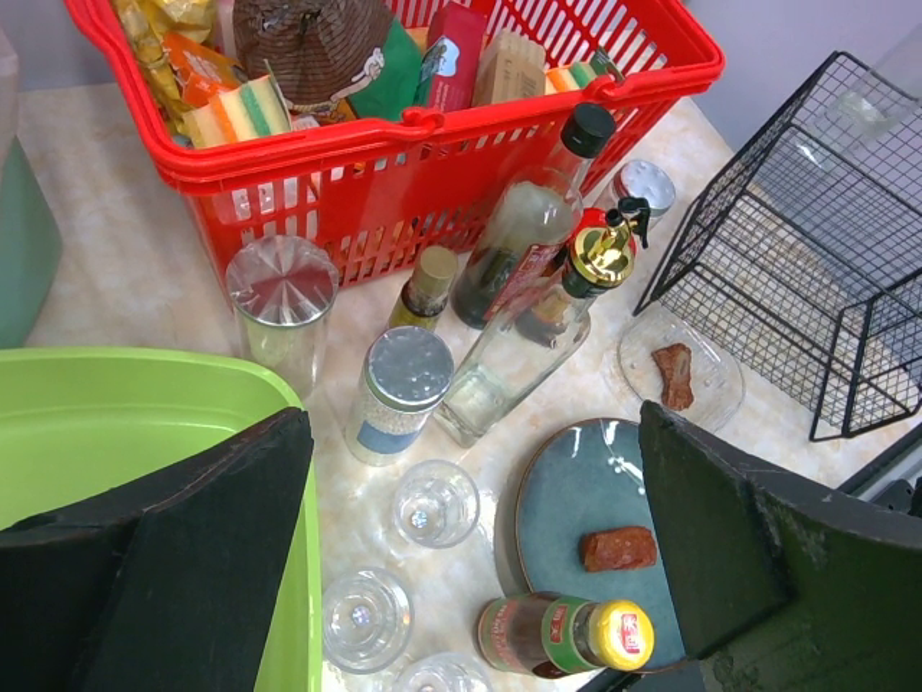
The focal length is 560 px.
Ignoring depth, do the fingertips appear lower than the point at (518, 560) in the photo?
nope
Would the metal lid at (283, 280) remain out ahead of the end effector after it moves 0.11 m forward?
yep
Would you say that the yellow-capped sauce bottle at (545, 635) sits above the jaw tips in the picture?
nope
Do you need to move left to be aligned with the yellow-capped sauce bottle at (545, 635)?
nope
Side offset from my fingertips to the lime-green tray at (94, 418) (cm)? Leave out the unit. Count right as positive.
-28.6
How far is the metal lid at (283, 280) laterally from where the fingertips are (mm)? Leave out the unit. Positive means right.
-121
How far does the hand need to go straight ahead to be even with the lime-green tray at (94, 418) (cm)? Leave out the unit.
14.6
